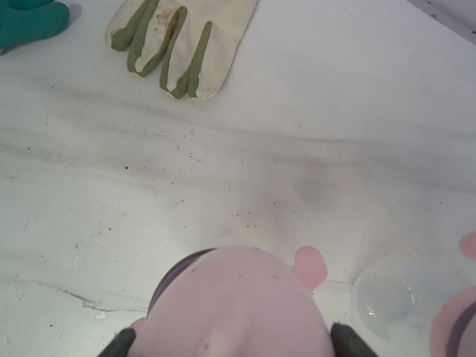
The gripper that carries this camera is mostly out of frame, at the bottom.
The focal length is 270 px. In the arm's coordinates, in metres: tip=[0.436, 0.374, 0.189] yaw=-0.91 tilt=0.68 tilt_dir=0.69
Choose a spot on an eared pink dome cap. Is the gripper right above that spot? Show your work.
Eared pink dome cap: at (232, 318)
Where the gripper would land: (234, 342)
Error right in the image ≈ 0.000 m
Error up in the image ≈ 0.011 m
Image right, in the arm's axes = (cos(yaw), sin(yaw)) = (cos(-0.91), sin(-0.91)) = (0.614, -0.790)
Image up, in the arm's axes = (-sin(yaw), cos(yaw)) = (0.790, 0.614)
Move = error right × image right + error up × image up = 0.000 × (0.614, -0.790) + 0.011 × (0.790, 0.614) = (0.009, 0.007) m
New position = tip + move = (0.436, 0.374) + (0.009, 0.007) = (0.445, 0.381) m
Distance to move = √(0.009² + 0.007²) = 0.011 m
Lined up (within 0.02 m)? 0.011 < 0.02, so yes
